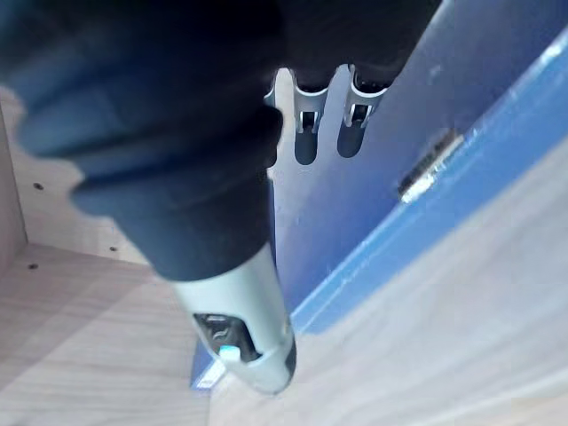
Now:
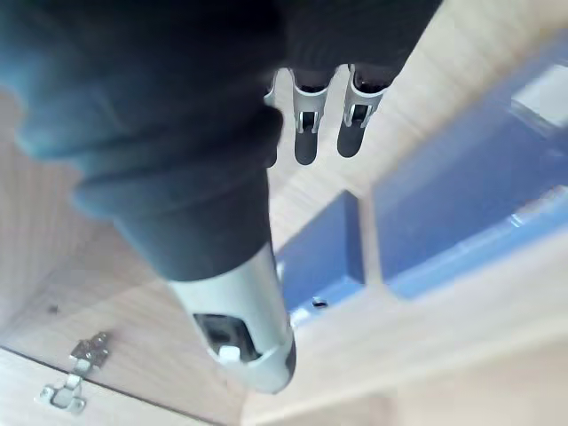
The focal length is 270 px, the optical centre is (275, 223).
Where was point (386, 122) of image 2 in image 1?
hidden
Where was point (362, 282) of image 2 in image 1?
hidden
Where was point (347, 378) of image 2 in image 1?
out of view
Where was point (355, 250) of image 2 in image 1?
hidden
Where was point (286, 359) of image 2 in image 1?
on the gripper
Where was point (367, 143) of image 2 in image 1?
hidden
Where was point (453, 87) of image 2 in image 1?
hidden
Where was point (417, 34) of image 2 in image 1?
on the gripper
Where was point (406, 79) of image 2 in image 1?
hidden
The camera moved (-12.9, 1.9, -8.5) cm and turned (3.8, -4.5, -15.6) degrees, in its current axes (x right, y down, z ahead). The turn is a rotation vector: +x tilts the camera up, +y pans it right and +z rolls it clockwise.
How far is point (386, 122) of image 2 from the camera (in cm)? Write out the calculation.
Same point in image 1: hidden, so can't triangulate
Depth: about 44.4 cm
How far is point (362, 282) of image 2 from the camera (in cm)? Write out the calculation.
Same point in image 1: hidden, so can't triangulate
Depth: about 37.3 cm
